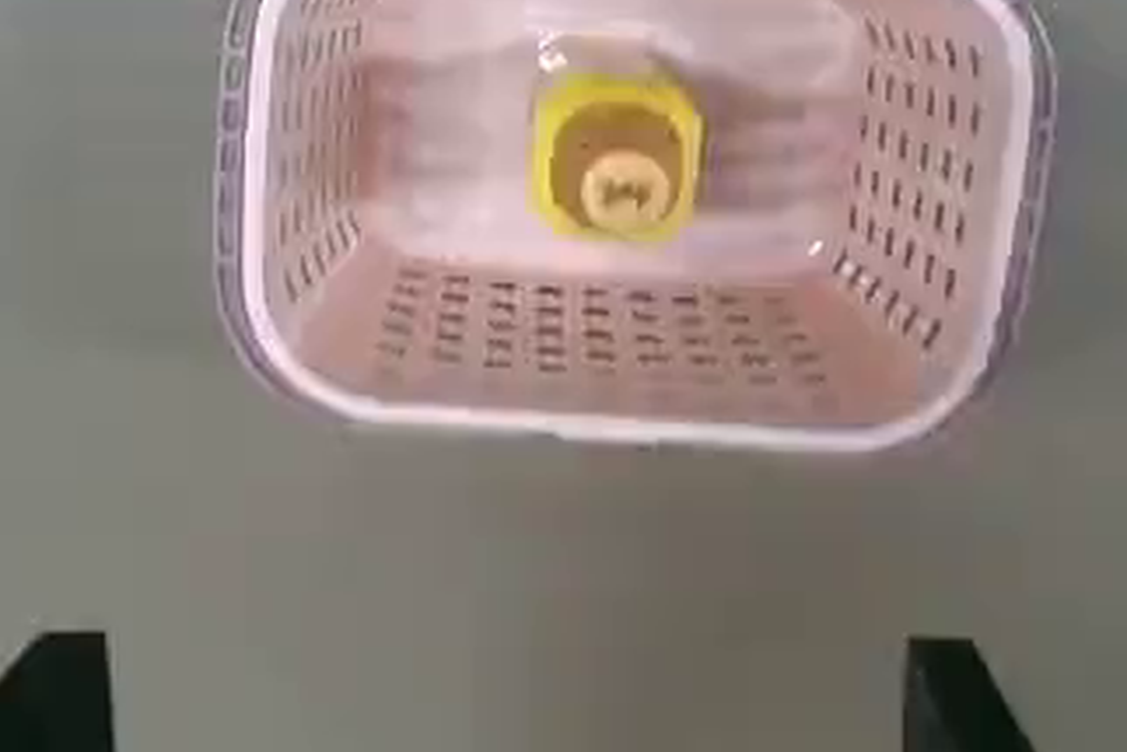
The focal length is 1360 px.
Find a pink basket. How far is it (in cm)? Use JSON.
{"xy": [834, 302], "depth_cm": 63.4}
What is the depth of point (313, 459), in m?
0.695
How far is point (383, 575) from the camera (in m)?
0.711
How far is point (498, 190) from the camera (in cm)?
66.4
